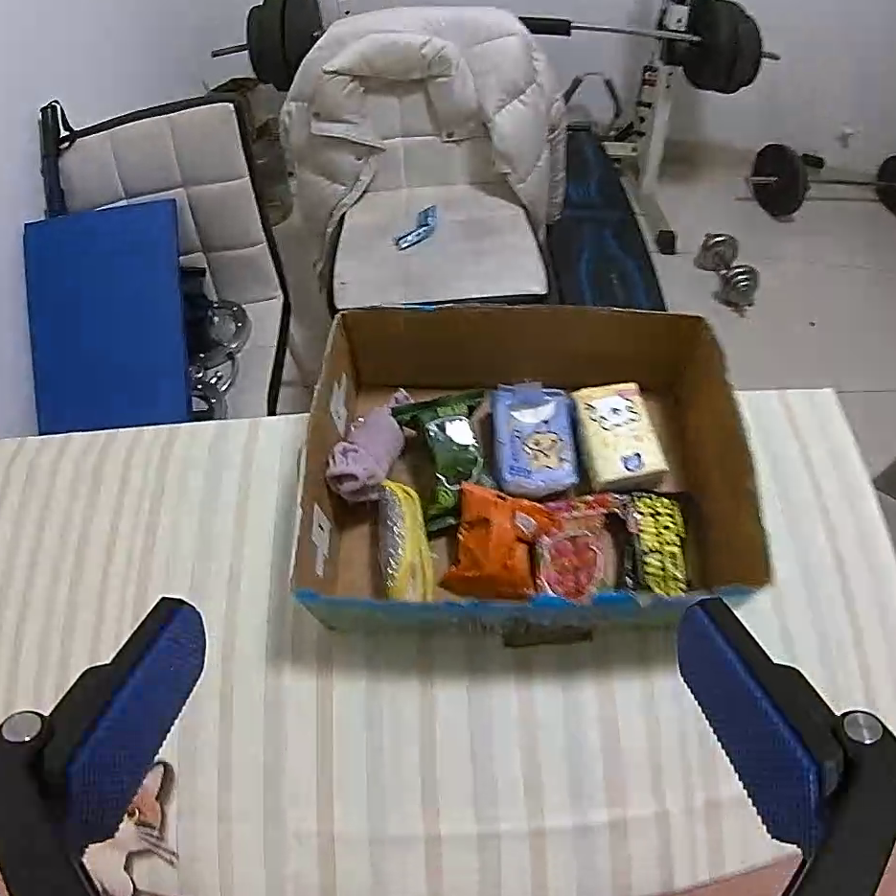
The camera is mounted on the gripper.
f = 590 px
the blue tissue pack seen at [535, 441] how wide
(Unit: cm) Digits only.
6.9
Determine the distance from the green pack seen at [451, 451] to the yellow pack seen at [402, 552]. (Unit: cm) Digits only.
9.1
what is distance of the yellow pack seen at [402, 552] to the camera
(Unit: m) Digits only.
0.412
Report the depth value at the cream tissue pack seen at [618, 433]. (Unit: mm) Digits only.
459
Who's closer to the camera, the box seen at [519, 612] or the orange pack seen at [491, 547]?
box
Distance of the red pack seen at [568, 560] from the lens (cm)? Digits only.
42.1
